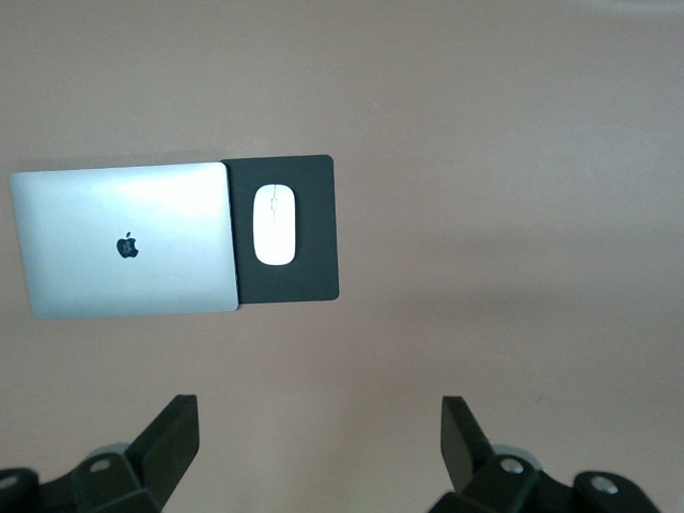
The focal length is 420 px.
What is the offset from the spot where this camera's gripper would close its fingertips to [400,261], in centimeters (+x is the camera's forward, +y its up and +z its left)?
(43.8, 6.2, -9.0)

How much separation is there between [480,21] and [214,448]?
73.2 cm

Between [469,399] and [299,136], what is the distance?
1.528 feet

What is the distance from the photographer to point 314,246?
23.50 inches

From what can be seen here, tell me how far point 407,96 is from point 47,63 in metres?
0.491

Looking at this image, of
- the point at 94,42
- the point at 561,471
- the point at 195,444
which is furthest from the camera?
the point at 561,471

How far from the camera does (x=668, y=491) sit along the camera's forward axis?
660mm

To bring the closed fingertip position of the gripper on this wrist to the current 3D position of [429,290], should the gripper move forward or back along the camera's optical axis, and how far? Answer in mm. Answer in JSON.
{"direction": "forward", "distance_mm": 444}

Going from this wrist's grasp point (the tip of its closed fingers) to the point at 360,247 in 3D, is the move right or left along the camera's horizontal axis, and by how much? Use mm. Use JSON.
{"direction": "right", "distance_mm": 32}

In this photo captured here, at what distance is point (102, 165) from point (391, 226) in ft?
1.369

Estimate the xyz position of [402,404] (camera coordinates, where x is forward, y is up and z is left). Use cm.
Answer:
(63.4, -22.0, -8.7)

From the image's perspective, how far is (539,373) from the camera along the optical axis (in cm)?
62.9

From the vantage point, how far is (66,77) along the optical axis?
56.0cm

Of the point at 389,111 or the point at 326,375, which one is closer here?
the point at 389,111

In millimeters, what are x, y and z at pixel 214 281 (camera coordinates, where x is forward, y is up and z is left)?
(594, -29, 188)

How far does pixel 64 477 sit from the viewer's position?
10.5cm

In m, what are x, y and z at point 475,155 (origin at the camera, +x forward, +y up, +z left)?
(0.581, 0.148, -0.182)

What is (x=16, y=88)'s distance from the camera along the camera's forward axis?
1.841 ft

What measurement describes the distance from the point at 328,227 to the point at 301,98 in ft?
0.589

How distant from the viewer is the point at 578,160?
583 millimetres

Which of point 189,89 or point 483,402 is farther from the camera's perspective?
point 483,402

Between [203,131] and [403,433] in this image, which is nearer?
[203,131]

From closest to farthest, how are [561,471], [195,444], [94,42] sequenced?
[195,444] → [94,42] → [561,471]

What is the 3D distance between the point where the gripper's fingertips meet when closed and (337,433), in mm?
519

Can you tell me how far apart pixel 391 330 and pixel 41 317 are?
51.8 cm

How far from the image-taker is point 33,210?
1.896 ft

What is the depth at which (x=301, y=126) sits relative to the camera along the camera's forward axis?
0.573 meters
